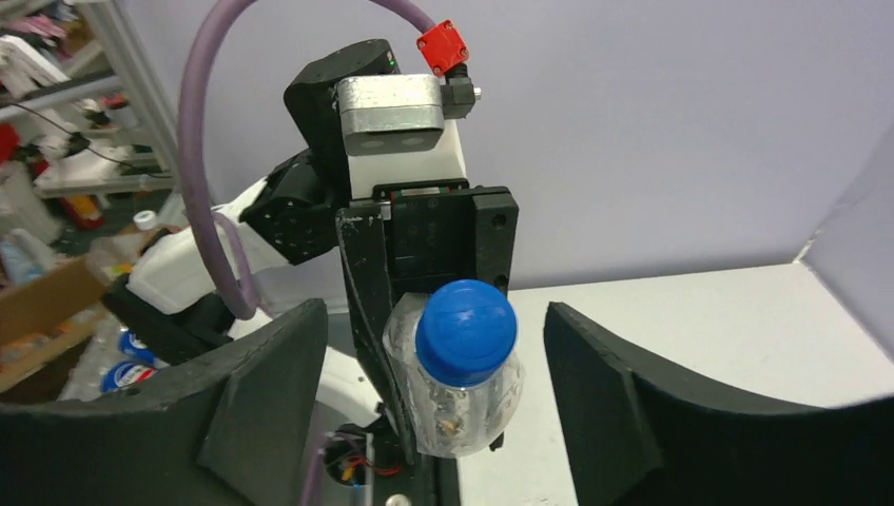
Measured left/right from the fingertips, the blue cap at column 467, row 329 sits 10 mm right.
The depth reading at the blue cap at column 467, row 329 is 133 mm.
